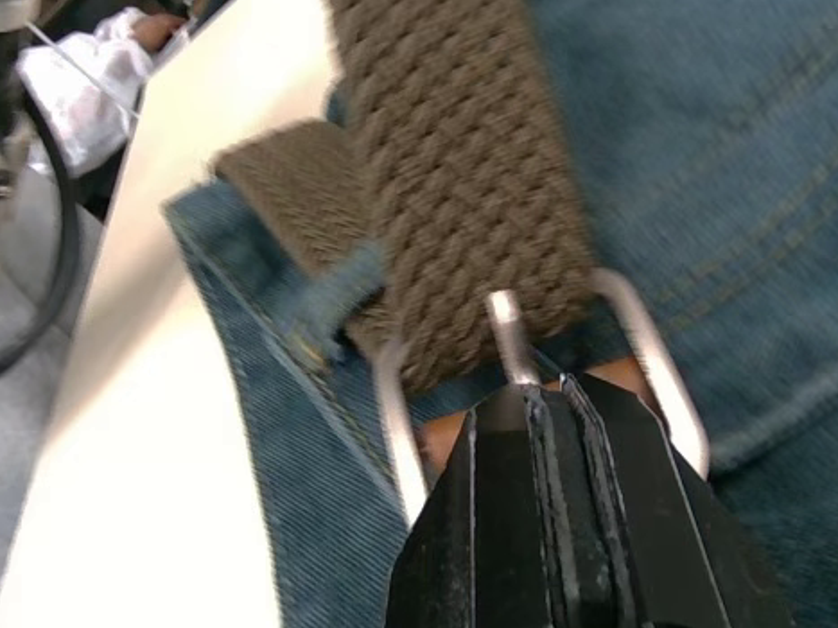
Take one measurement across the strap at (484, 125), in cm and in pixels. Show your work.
True size ≈ 3.1 cm
Endpoints: (356, 154), (554, 110)
Apparent size = √((554 − 356)² + (154 − 110)²) = 203 px
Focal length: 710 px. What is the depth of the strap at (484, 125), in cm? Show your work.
Distance from the camera = focal length × true size ÷ apparent size = 710 × 3.1 ÷ 203 = 10.8 cm
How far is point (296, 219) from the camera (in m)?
0.162
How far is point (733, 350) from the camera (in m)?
0.111
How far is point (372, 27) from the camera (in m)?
0.105
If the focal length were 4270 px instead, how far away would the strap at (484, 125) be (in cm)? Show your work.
Distance from the camera = focal length × true size ÷ apparent size = 4270 × 3.1 ÷ 203 = 65.2 cm
